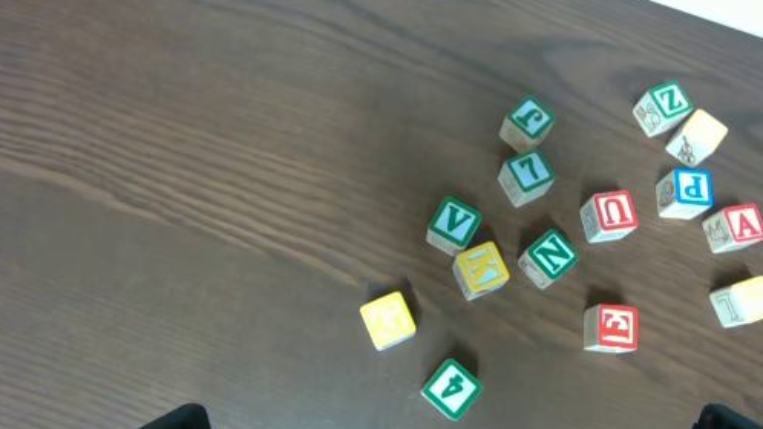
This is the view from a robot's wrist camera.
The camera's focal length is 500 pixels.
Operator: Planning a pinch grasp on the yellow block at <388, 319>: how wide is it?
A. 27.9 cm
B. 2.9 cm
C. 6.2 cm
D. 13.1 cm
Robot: B
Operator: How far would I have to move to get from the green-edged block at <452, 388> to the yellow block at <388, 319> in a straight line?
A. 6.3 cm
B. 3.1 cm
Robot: A
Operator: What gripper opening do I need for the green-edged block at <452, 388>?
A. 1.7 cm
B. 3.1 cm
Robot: B
